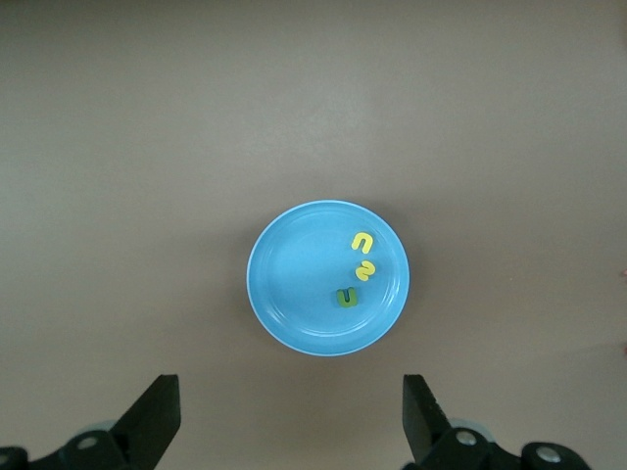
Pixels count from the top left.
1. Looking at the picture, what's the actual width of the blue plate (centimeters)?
The blue plate: about 19.7 cm.
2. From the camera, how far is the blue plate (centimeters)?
Roughly 48.3 cm.
